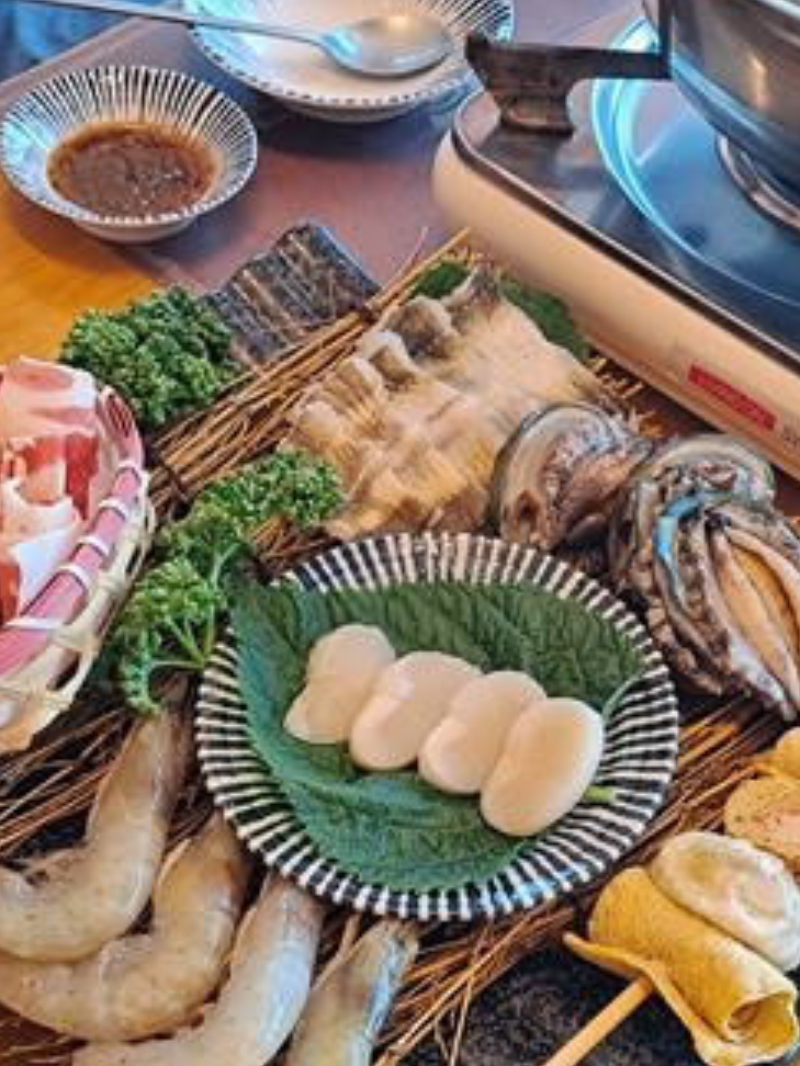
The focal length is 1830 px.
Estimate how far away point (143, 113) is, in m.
0.75
